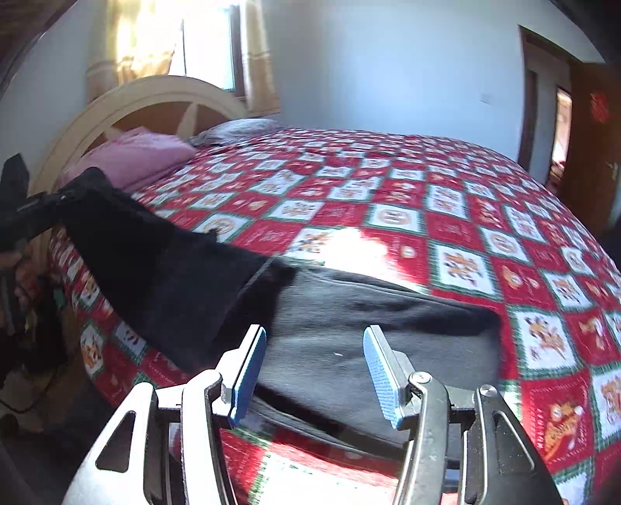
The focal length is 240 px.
Prompt: Which object has the greater depth, pixel 495,329 or pixel 314,98?
Response: pixel 314,98

Prompt: Tell me whether pixel 422,214 is closer to the camera than pixel 378,162. Write 1 for yes and 0 for no.
Response: 1

Prompt: Along the viewing direction, how far away is pixel 316,98 in inches? Just the number.
Response: 79

Prompt: Report the depth difference of pixel 450,140 with respect to pixel 396,282. I need it in inches. Just the number.
Response: 35

Prompt: How far are pixel 495,329 and pixel 316,98 from each other in inches? Just the number.
Response: 101

